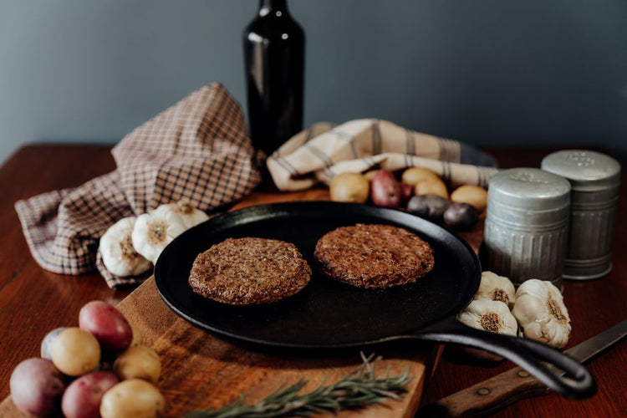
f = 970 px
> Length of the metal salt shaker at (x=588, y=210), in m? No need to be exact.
0.11 m
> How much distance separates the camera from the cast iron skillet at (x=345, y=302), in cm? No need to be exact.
78 cm
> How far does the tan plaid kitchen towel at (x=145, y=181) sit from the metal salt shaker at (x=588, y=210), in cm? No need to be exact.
43 cm
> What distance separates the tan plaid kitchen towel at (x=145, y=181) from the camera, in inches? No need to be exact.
38 in
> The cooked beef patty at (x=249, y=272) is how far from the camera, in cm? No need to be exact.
79 cm
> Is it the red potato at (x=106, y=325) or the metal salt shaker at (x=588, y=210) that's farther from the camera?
the metal salt shaker
